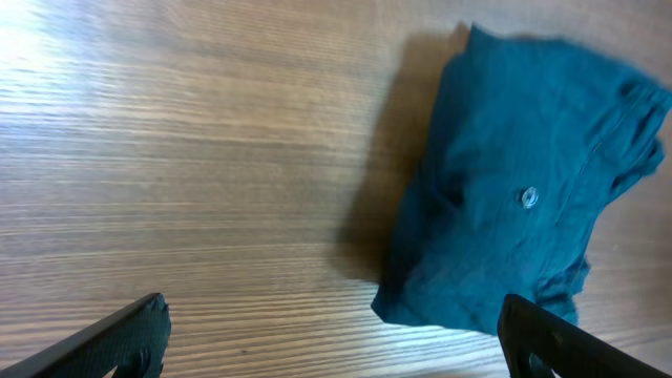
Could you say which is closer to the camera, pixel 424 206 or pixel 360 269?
pixel 424 206

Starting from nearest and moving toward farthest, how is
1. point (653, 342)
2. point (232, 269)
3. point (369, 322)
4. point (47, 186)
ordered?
point (47, 186) < point (232, 269) < point (369, 322) < point (653, 342)

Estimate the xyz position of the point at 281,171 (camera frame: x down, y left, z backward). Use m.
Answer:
(-0.013, 0.040, -0.249)

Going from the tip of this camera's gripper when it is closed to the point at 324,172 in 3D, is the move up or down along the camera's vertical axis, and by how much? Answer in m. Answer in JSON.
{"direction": "up", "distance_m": 0.047}

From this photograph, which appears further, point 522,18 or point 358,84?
point 522,18

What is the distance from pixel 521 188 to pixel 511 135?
4.1cm

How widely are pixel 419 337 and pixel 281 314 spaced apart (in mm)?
153

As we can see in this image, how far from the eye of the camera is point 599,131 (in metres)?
0.268

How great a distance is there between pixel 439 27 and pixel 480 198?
0.427 feet

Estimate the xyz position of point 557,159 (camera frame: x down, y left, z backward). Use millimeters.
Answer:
(-24, -171, -262)

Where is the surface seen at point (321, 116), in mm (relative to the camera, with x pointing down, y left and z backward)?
(-53, 11, -245)

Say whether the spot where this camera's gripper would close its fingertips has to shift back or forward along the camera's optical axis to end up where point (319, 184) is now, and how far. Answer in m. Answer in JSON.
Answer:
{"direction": "forward", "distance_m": 0.166}

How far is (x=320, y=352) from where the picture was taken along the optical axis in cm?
31.3

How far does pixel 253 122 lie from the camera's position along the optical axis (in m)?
0.232

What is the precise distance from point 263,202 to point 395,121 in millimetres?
118

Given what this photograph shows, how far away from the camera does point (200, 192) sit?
23.5 centimetres

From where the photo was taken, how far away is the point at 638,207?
0.396 metres

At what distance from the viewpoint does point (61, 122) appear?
198mm

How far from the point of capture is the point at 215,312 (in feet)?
0.877

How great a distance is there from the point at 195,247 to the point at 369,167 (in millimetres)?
143

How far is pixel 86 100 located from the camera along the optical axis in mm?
198

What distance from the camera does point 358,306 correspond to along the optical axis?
12.19 inches

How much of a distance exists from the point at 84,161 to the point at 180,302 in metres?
0.120

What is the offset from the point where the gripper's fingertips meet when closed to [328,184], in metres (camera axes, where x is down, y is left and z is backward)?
(-0.038, 0.006, -0.168)

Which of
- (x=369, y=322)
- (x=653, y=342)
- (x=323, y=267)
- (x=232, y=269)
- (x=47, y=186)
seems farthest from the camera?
(x=653, y=342)

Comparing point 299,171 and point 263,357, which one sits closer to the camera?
point 299,171

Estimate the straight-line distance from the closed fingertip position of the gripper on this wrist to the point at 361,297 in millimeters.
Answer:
223
